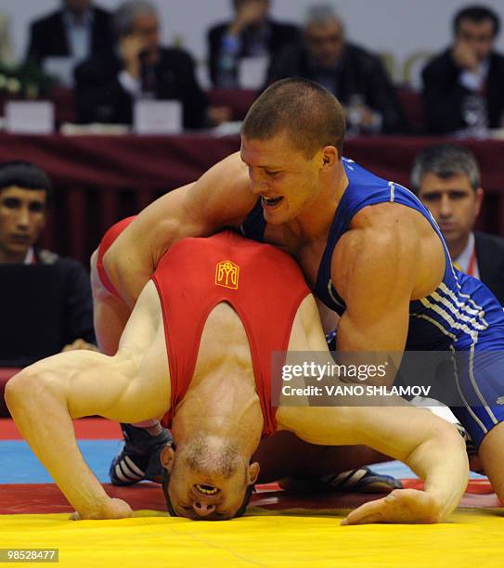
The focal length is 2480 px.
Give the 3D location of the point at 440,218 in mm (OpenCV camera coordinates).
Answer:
(753, -262, 9906)

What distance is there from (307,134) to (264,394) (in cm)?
67

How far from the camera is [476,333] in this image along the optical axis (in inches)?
273

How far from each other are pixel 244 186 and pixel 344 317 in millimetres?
566

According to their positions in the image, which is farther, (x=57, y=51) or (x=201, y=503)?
(x=57, y=51)

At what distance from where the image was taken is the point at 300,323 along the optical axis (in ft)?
20.5

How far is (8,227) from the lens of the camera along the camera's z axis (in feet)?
33.9

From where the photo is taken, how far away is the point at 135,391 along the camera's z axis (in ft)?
19.1

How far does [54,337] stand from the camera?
388 inches

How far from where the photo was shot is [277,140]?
6.10 metres

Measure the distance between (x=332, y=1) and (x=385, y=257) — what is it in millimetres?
10154

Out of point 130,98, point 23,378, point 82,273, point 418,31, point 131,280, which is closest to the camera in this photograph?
point 23,378

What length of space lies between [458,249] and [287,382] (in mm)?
4048

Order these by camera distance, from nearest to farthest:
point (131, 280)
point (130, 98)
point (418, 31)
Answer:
point (131, 280), point (130, 98), point (418, 31)

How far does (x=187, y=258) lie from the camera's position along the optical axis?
640 centimetres

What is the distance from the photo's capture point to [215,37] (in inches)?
601

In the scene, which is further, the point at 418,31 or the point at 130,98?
the point at 418,31

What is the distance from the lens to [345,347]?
6.23m

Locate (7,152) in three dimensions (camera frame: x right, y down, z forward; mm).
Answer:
(-1114, -599, 11305)

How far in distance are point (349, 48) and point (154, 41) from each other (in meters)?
1.05

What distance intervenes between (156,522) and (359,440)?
66cm

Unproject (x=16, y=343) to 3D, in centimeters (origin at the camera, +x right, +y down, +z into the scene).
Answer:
(-94, 24, 989)

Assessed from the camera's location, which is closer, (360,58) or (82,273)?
(82,273)
